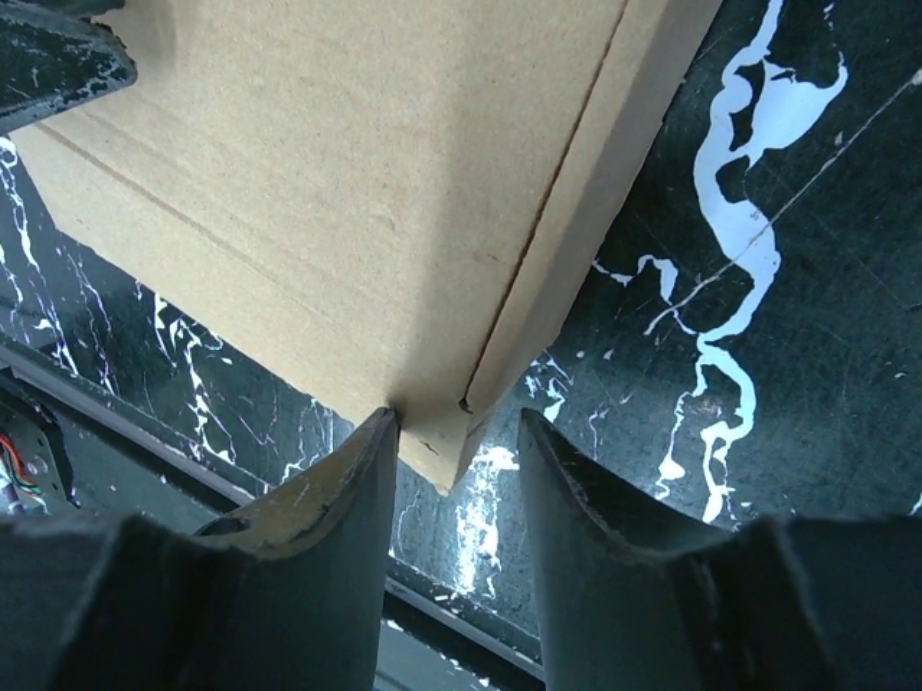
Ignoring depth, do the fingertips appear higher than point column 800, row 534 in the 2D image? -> Yes
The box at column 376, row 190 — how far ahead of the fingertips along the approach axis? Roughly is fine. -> 0.02 m
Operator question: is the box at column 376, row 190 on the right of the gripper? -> No
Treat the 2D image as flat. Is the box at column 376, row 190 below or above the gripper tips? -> Above
